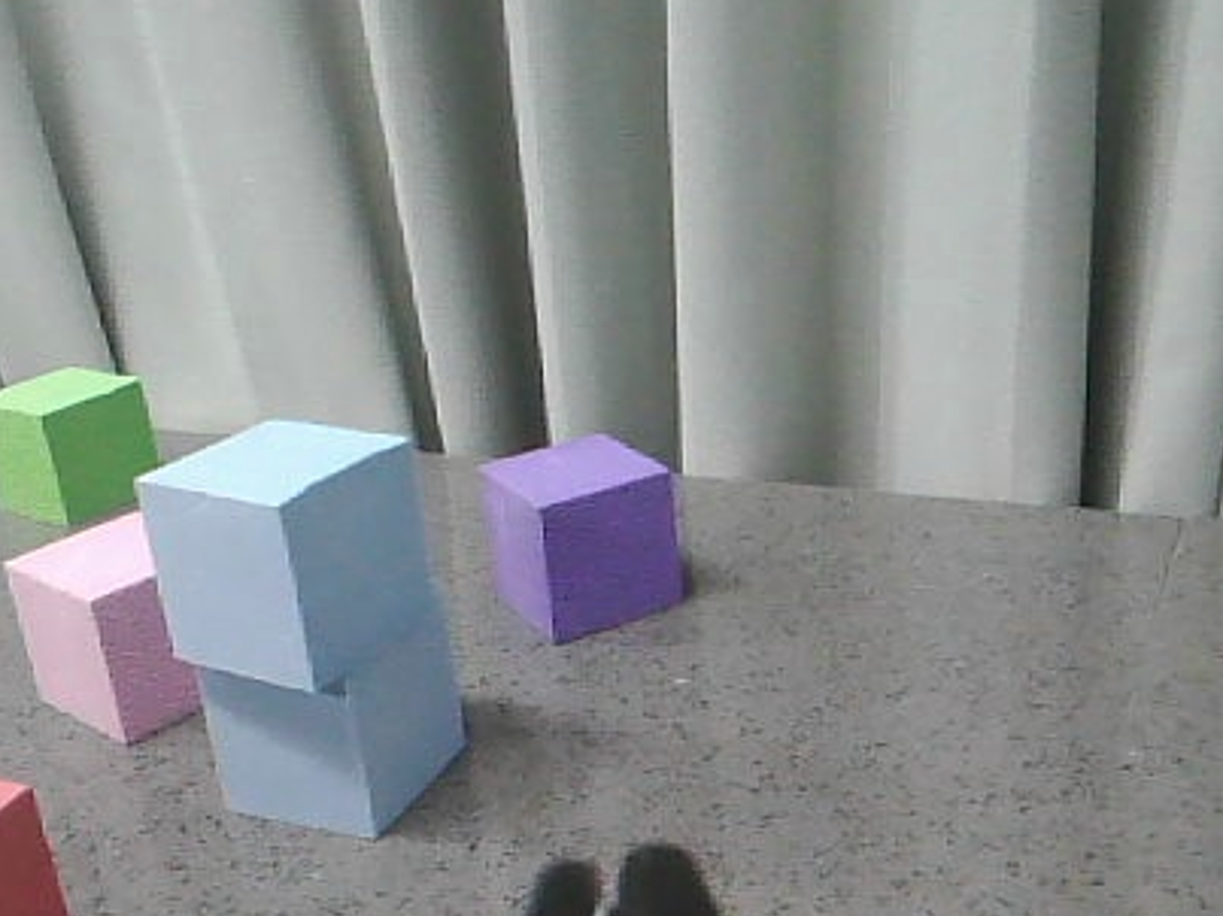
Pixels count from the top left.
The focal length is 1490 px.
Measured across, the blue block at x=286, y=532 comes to 0.082 m.
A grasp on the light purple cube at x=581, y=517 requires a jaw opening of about 0.077 m.
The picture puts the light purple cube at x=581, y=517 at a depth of 0.580 m.
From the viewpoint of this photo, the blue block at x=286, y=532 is 0.425 m away.
